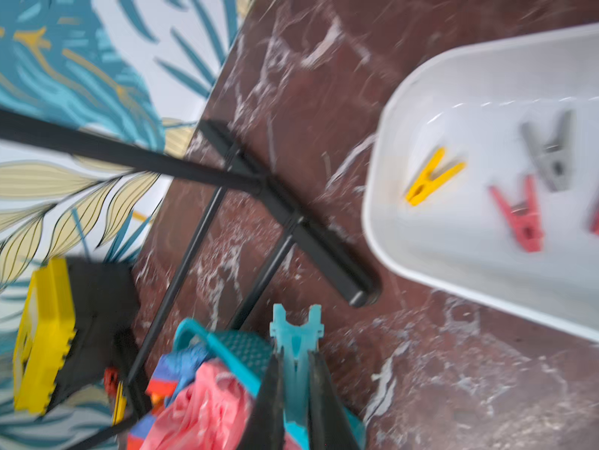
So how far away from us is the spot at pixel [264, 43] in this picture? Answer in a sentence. The spot at pixel [264, 43] lies at roughly 405 mm from the camera.
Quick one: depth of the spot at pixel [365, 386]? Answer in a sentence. The distance between the lens and the spot at pixel [365, 386] is 284 mm.
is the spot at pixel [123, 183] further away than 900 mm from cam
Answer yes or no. no
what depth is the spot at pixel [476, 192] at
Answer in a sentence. The range from the camera to the spot at pixel [476, 192] is 226 mm.
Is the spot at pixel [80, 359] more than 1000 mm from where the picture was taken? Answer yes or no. no
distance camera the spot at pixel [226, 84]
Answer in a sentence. The depth of the spot at pixel [226, 84] is 459 mm.
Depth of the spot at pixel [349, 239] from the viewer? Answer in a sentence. The camera sees the spot at pixel [349, 239] at a depth of 302 mm.
